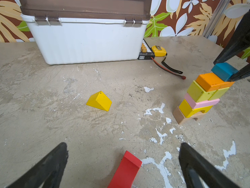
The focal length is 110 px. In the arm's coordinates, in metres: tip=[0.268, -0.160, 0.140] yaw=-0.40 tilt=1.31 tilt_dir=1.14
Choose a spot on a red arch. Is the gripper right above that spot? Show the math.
Red arch: pixel (126, 167)
Going straight down, the gripper lands at: (113, 182)
Offset right in the image ≈ 0.020 m
Offset up in the image ≈ 0.017 m
Image right, in the arm's axes = (cos(yaw), sin(yaw)) = (cos(-0.40), sin(-0.40)) = (0.921, -0.389)
Image up, in the arm's axes = (-sin(yaw), cos(yaw)) = (0.389, 0.921)
Move = offset right × image right + offset up × image up = 0.020 × (0.921, -0.389) + 0.017 × (0.389, 0.921) = (0.025, 0.008) m
New position = tip + move = (0.268, -0.160) + (0.025, 0.008) = (0.293, -0.152) m
Length of the move = √(0.025² + 0.008²) = 0.026 m
Lined up (within 0.02 m)? 0.026 ≥ 0.02, so no
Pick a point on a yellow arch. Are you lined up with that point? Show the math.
Yellow arch: pixel (190, 109)
Going straight down, the gripper lands at: (113, 182)
Offset right in the image ≈ 0.147 m
Offset up in the image ≈ 0.104 m
Image right, in the arm's axes = (cos(yaw), sin(yaw)) = (cos(-0.40), sin(-0.40)) = (0.921, -0.389)
Image up, in the arm's axes = (-sin(yaw), cos(yaw)) = (0.389, 0.921)
Move = offset right × image right + offset up × image up = 0.147 × (0.921, -0.389) + 0.104 × (0.389, 0.921) = (0.176, 0.039) m
New position = tip + move = (0.268, -0.160) + (0.176, 0.039) = (0.444, -0.121) m
Length of the move = √(0.176² + 0.039²) = 0.180 m
Lined up (within 0.02 m)? 0.180 ≥ 0.02, so no
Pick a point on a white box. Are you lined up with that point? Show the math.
White box: pixel (84, 40)
Going straight down, the gripper lands at: (113, 182)
Offset right in the image ≈ -0.104 m
Offset up in the image ≈ 0.285 m
Image right, in the arm's axes = (cos(yaw), sin(yaw)) = (cos(-0.40), sin(-0.40)) = (0.921, -0.389)
Image up, in the arm's axes = (-sin(yaw), cos(yaw)) = (0.389, 0.921)
Move = offset right × image right + offset up × image up = -0.104 × (0.921, -0.389) + 0.285 × (0.389, 0.921) = (0.015, 0.303) m
New position = tip + move = (0.268, -0.160) + (0.015, 0.303) = (0.283, 0.143) m
Length of the move = √(0.015² + 0.303²) = 0.303 m
Lined up (within 0.02 m)? 0.303 ≥ 0.02, so no
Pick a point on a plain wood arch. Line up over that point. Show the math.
Plain wood arch: pixel (184, 118)
Going straight down, the gripper lands at: (113, 182)
Offset right in the image ≈ 0.149 m
Offset up in the image ≈ 0.102 m
Image right, in the arm's axes = (cos(yaw), sin(yaw)) = (cos(-0.40), sin(-0.40)) = (0.921, -0.389)
Image up, in the arm's axes = (-sin(yaw), cos(yaw)) = (0.389, 0.921)
Move = offset right × image right + offset up × image up = 0.149 × (0.921, -0.389) + 0.102 × (0.389, 0.921) = (0.177, 0.036) m
New position = tip + move = (0.268, -0.160) + (0.177, 0.036) = (0.445, -0.124) m
Length of the move = √(0.177² + 0.036²) = 0.181 m
Lined up already (within 0.02 m)? 0.181 ≥ 0.02, so no
